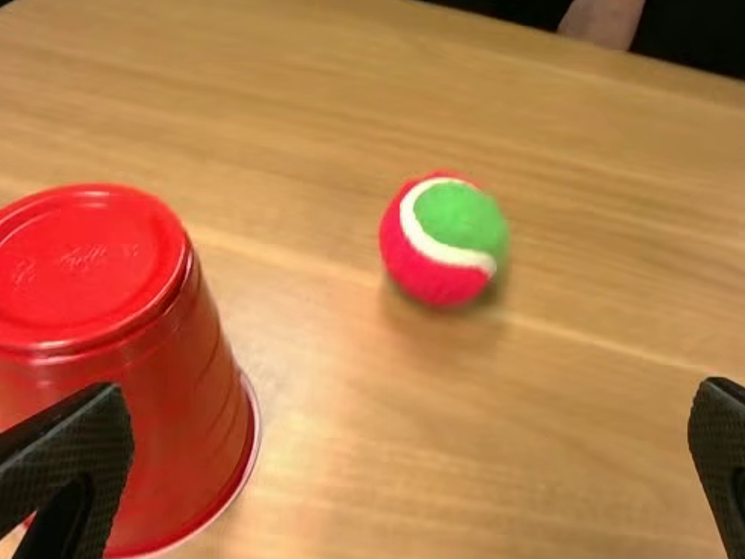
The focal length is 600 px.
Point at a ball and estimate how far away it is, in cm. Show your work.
Location: (441, 227)
Edge pixels: (391, 202), (493, 277)
Span in the image = sqrt((493 - 391)^2 + (277 - 202)^2) = 127 px
True span: about 6.2 cm
Depth = focal length * true span / span in the image = 600 * 6.2 / 127 = 29.3 cm
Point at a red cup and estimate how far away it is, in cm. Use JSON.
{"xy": [77, 288], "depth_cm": 15.7}
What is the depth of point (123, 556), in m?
0.209
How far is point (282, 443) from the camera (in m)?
0.248
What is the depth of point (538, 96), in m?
0.481
